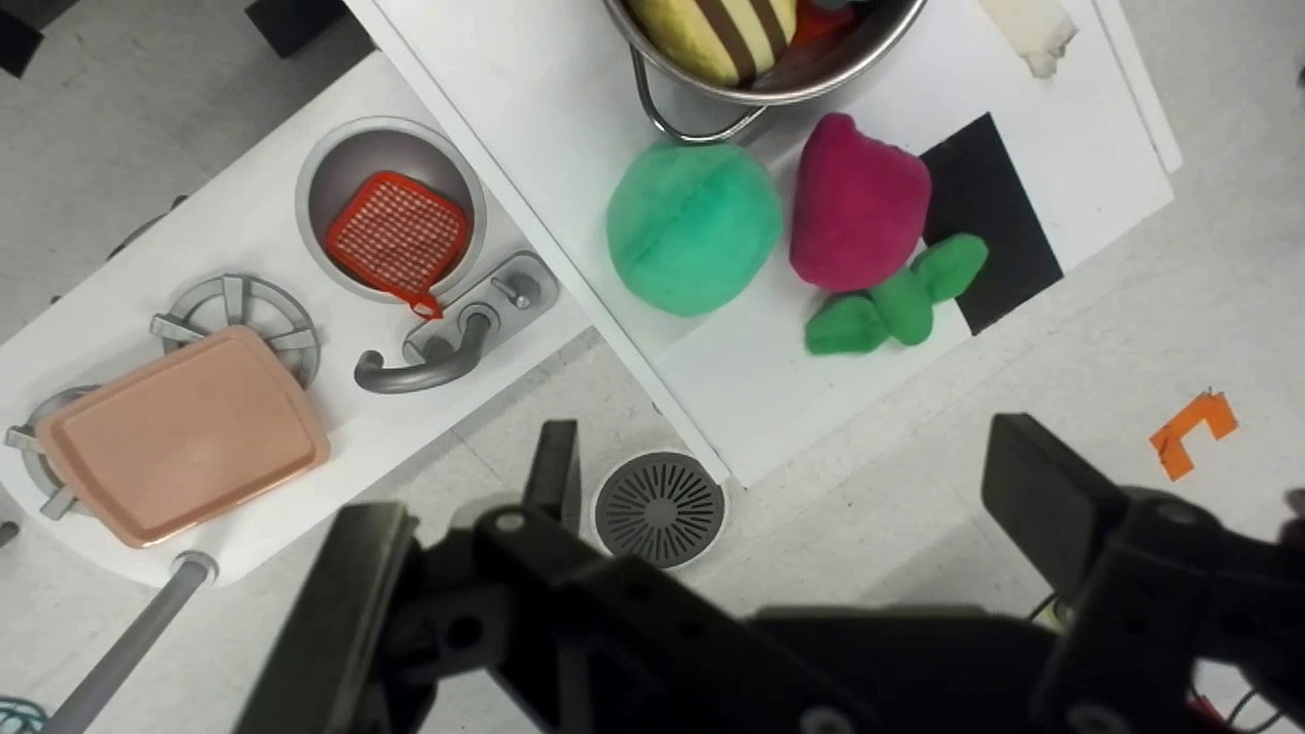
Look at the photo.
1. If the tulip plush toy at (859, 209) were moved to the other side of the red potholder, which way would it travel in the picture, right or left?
left
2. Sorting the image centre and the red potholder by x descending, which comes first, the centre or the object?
the centre
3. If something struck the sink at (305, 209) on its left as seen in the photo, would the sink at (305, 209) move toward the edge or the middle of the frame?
the middle
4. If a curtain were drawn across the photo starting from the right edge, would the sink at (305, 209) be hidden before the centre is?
no
